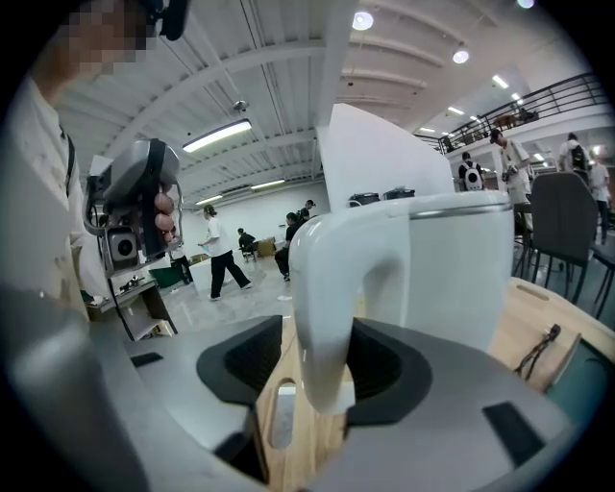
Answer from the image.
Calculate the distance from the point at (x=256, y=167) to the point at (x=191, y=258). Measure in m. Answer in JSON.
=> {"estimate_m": 4.239}
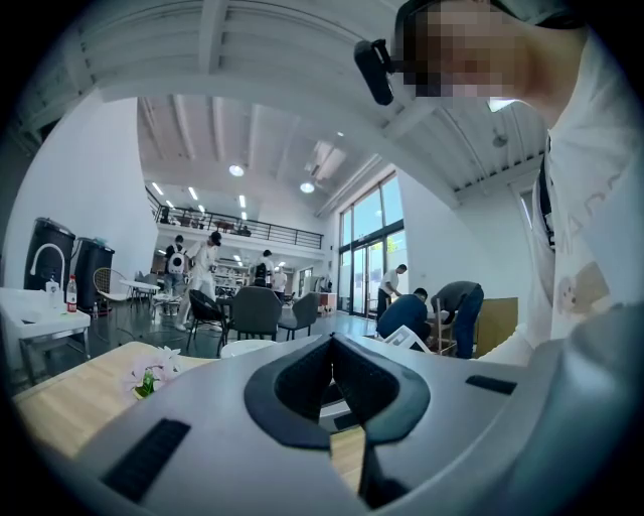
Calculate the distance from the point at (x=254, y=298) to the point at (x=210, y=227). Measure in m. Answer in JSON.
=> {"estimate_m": 5.876}
